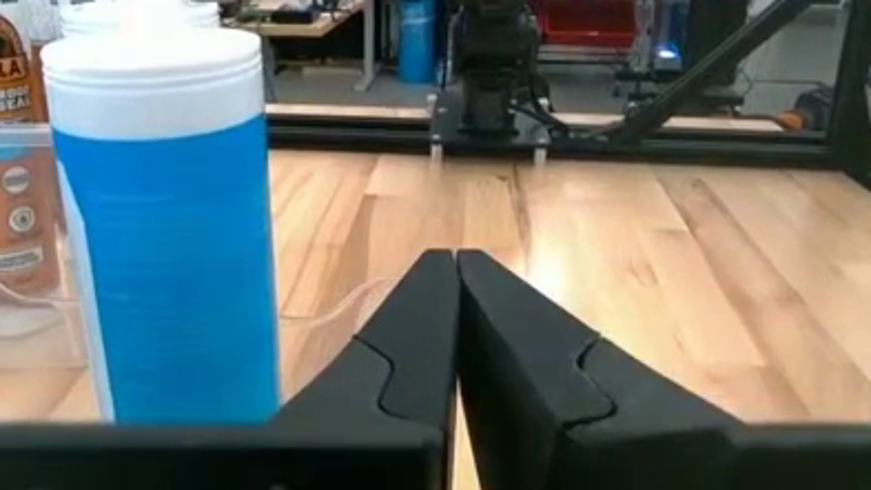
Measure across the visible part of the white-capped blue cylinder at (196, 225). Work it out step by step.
Real span ≈ 4.7 cm
Edges: (70, 235), (269, 220)
Apparent span = √((269 − 70)² + (235 − 220)²) = 200 px
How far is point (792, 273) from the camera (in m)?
0.523
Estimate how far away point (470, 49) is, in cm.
71.9
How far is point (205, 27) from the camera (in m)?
0.168
